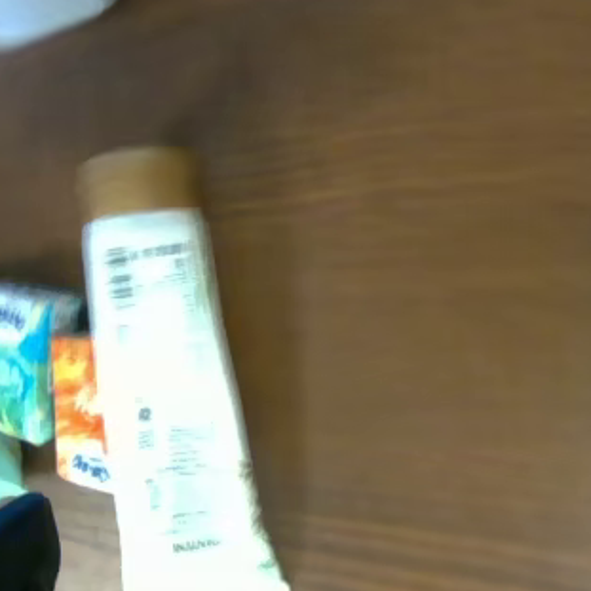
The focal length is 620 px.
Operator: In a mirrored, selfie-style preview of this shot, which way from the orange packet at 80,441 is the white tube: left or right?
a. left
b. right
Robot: a. left
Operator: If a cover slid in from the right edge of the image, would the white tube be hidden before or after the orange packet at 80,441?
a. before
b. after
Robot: a. before
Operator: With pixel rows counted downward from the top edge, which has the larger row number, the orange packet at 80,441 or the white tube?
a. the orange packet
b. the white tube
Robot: b. the white tube
